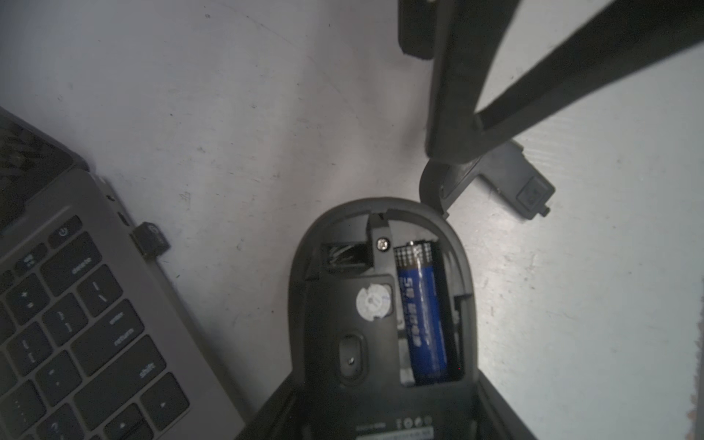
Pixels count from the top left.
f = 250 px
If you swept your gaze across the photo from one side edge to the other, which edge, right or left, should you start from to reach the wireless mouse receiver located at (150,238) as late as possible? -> right
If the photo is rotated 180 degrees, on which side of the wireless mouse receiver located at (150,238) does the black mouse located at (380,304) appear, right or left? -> left
